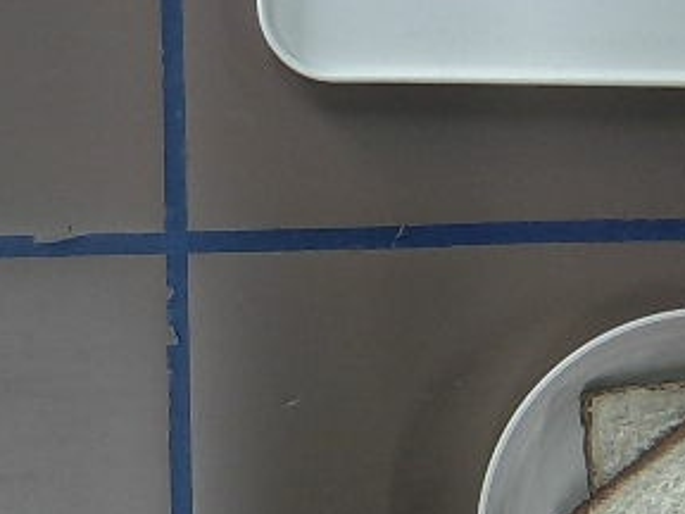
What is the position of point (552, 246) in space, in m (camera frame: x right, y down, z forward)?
(0.093, -0.004, 0.513)

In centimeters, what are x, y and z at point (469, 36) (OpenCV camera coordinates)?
(5.5, -9.6, 50.8)

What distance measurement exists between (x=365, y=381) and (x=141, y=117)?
0.156 m

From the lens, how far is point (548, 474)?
19.83 inches

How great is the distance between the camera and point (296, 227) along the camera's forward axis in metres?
0.501

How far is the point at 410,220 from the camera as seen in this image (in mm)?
506

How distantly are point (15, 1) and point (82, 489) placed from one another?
8.70 inches

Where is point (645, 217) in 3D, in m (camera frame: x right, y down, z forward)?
(0.135, -0.017, 0.518)

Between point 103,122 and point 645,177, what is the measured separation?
244 millimetres

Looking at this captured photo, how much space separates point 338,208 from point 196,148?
0.069 meters

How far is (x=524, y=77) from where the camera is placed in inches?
19.81

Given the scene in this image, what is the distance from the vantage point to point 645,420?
49.4 centimetres

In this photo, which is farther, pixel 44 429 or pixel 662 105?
pixel 662 105

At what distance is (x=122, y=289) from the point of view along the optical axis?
0.492 metres

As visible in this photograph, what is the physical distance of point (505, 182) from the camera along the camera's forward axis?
20.12 inches

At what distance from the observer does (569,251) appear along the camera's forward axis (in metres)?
0.513

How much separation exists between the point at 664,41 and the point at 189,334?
0.810ft

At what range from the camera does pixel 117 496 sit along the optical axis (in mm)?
489

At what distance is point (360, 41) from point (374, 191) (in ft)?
0.216
